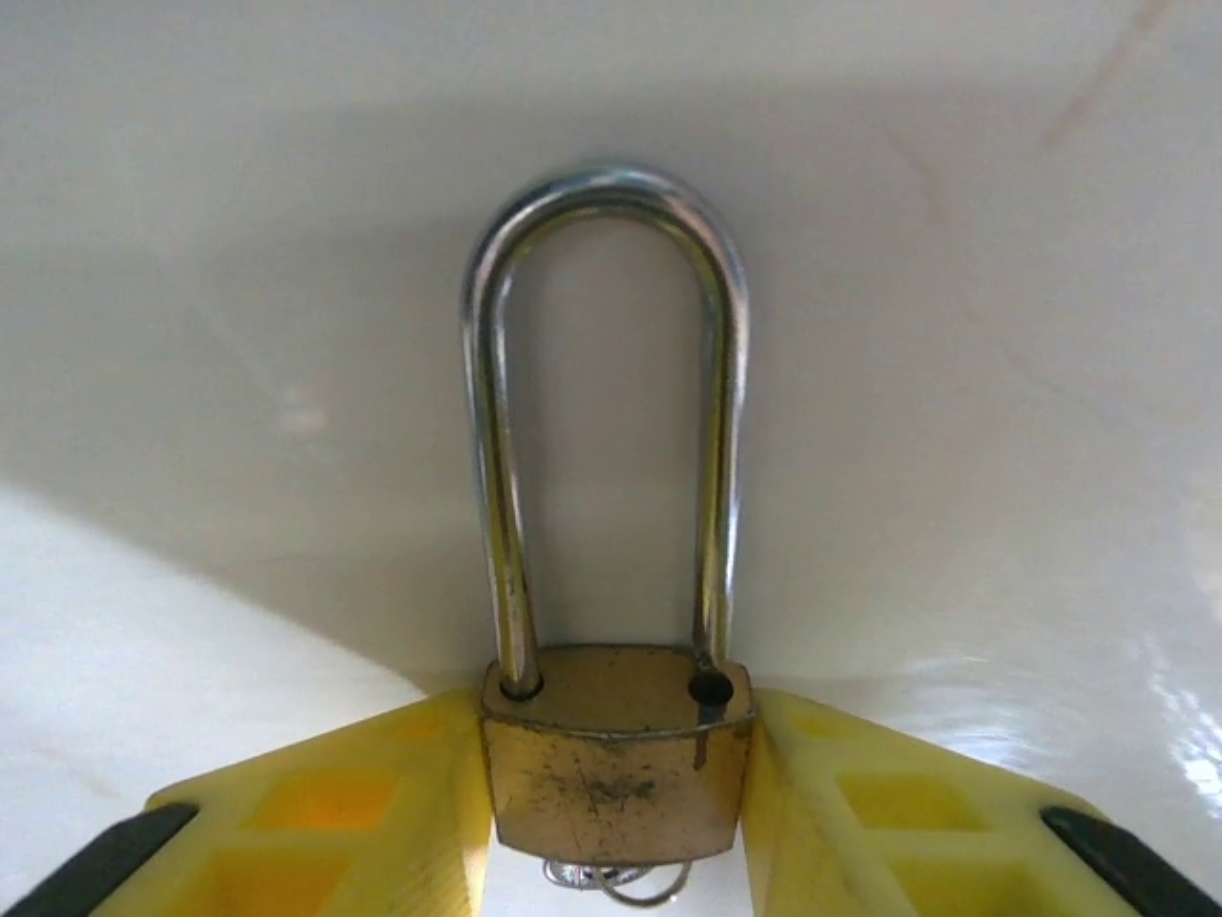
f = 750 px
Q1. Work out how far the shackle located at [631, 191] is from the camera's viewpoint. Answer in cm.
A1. About 5.7 centimeters.

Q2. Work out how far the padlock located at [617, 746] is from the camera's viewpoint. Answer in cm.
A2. About 7.9 centimeters.

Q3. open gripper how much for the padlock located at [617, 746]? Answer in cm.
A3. It measures about 2.5 centimeters.

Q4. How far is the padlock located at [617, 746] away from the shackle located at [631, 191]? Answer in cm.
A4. About 5.5 centimeters.

